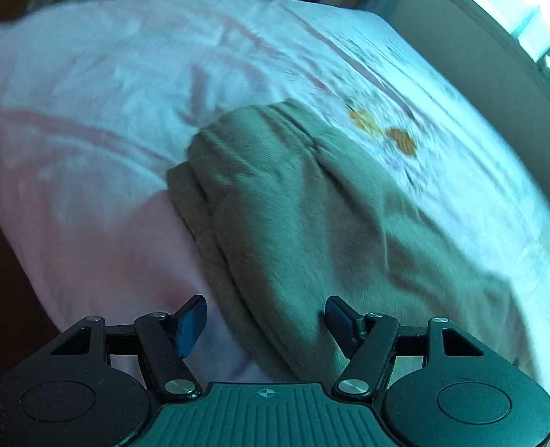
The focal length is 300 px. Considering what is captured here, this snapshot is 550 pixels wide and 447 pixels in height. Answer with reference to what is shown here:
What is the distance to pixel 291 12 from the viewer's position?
50.1 centimetres

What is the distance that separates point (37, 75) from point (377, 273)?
30.9cm

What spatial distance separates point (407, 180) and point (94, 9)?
0.453 metres

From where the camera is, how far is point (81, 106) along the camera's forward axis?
0.563ft

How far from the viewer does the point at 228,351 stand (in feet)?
0.453

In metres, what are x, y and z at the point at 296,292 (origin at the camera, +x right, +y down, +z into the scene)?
(0.010, 0.033, 0.139)

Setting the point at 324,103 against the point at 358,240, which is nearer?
the point at 358,240

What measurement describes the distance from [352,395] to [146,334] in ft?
0.205

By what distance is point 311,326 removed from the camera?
0.135m

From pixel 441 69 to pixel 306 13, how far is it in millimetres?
1235

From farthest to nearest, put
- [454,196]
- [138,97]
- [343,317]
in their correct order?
[454,196], [138,97], [343,317]

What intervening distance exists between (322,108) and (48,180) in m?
0.294

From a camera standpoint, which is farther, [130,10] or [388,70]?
[388,70]

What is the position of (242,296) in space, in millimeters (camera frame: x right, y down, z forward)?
(-15, 35, 138)

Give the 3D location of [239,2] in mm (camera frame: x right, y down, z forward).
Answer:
(-60, -396, 417)

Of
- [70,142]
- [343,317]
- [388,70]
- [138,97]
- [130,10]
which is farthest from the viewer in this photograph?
[388,70]

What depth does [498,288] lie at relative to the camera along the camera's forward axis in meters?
0.253

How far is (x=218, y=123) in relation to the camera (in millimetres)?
157

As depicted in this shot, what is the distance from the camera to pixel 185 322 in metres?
0.102

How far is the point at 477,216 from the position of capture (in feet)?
1.237

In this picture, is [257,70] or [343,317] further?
[257,70]

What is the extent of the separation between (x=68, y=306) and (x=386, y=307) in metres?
0.192

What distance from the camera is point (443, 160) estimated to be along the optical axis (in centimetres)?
42.7
